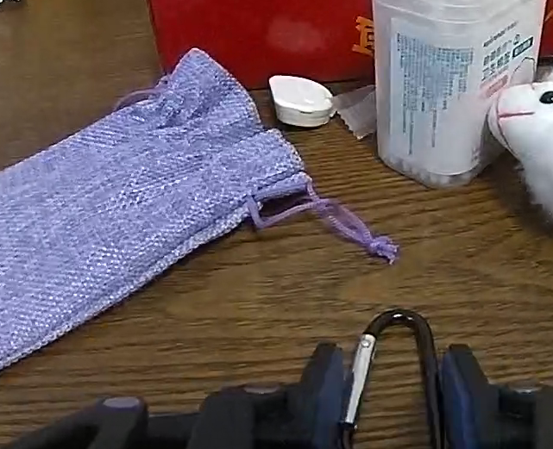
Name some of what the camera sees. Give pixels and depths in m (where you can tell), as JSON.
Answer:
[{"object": "red cardboard box", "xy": [268, 2], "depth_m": 0.262}, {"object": "black carabiner", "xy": [394, 356], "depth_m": 0.179}, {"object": "clear plastic jar", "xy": [456, 57]}, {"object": "purple drawstring pouch", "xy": [97, 212], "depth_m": 0.220}]

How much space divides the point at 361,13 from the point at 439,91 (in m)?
0.083

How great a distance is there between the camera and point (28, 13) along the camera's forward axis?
0.418 m

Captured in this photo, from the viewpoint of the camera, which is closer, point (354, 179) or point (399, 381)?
point (399, 381)

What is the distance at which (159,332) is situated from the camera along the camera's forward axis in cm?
19.6

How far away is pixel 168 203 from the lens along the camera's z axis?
0.217 metres

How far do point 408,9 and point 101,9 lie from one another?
276mm

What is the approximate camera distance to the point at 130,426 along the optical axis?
0.304 ft

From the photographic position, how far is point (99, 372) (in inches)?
7.37

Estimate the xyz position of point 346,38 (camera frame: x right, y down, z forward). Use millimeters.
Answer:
(29, -82, 275)

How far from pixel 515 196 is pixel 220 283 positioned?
10.9 centimetres

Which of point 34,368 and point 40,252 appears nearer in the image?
point 34,368

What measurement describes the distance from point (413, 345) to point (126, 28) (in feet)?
0.912

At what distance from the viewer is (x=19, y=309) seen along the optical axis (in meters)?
0.198

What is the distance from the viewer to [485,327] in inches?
7.15

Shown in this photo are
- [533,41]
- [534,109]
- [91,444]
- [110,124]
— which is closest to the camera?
[91,444]

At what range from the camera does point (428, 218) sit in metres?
0.219

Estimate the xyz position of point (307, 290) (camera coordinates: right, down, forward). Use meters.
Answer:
(0.010, 0.021, 0.202)
